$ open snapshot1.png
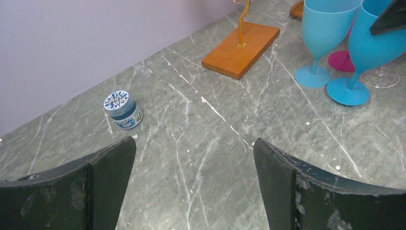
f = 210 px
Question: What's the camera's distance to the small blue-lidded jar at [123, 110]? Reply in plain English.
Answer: Close to 17.3 in.

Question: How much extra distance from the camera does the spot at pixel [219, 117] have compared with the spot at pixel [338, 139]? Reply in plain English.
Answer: Close to 3.4 in.

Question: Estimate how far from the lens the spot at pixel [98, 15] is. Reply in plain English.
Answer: That's 20.9 in.

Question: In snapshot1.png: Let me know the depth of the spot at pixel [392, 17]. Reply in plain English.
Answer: About 10.1 in.

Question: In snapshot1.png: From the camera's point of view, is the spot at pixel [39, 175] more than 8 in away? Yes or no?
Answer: no

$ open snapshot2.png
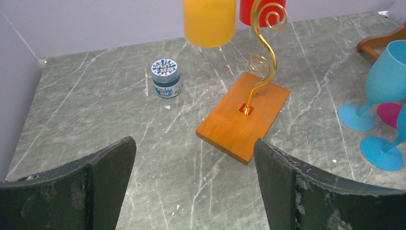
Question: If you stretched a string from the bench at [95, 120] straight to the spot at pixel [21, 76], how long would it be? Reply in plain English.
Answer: Roughly 10.0 in.

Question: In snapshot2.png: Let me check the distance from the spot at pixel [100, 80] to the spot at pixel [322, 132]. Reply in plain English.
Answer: About 21.6 in apart.

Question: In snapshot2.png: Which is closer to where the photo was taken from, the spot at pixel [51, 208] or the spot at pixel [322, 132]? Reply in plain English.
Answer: The spot at pixel [51, 208], by the look of it.

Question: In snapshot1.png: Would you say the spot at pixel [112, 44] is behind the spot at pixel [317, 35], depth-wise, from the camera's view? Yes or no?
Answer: yes

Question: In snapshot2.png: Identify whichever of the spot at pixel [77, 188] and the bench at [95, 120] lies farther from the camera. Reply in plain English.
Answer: That would be the bench at [95, 120].

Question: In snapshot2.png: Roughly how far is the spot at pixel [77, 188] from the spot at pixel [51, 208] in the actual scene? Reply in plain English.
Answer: Looks like 0.5 in.

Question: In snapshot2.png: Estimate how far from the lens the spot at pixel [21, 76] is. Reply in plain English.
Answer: 20.4 in.

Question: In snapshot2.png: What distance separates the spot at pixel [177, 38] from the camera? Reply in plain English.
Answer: Roughly 25.4 in.

